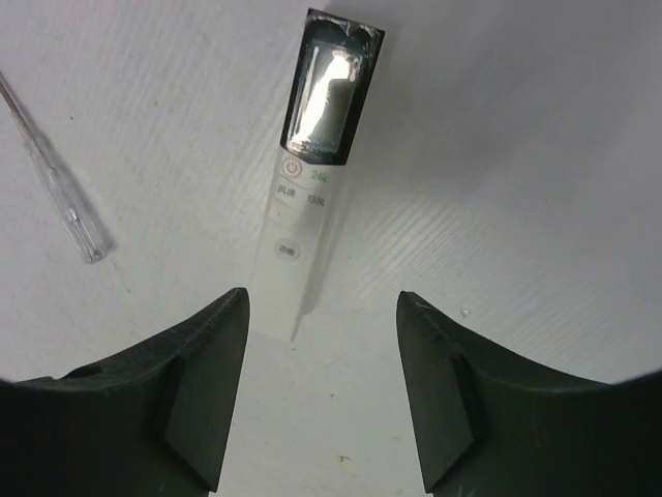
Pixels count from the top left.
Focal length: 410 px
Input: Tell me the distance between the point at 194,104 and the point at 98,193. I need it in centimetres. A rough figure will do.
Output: About 8 centimetres.
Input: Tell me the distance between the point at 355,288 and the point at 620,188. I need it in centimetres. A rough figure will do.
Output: About 13 centimetres.
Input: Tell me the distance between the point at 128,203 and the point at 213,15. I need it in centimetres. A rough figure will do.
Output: About 11 centimetres.
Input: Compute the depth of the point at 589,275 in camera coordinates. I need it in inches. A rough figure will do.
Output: Around 8 inches.
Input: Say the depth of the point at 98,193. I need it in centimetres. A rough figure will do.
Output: The depth is 22 centimetres.
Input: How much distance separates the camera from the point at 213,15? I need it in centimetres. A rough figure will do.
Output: Roughly 17 centimetres.
